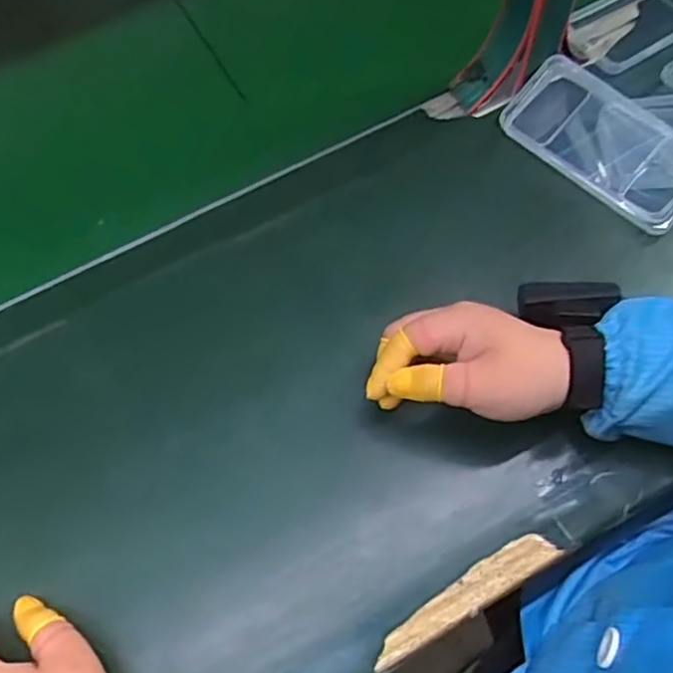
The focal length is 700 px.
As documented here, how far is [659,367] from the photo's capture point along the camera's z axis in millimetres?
455

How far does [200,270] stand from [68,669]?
316mm

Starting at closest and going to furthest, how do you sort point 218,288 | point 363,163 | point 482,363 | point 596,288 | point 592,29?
point 482,363 → point 596,288 → point 218,288 → point 363,163 → point 592,29

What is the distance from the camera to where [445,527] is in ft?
1.652

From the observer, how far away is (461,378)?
45.8 centimetres

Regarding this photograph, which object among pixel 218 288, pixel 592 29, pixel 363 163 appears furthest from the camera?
pixel 592 29

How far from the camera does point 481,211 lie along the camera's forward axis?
63.9cm

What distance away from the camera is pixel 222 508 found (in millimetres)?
514

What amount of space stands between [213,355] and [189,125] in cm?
34.7

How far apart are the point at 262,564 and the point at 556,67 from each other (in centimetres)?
50.8

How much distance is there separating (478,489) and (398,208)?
26.5 centimetres

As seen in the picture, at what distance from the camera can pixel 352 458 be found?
540 mm

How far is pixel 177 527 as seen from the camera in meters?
0.506

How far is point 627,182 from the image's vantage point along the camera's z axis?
2.041ft

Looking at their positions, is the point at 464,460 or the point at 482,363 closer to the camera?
the point at 482,363

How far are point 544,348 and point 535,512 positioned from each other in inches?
4.85

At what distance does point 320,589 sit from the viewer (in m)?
0.486

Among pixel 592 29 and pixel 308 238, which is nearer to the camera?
pixel 308 238

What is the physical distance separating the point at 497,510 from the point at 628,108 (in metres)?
0.392

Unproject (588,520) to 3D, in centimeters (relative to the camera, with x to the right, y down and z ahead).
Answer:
(18.0, 13.1, 49.9)

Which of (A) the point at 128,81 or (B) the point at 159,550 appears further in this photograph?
(A) the point at 128,81

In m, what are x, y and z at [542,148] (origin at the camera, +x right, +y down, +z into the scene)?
(0.187, -0.171, 0.640)

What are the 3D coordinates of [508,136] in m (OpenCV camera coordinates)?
(0.158, -0.184, 0.649)
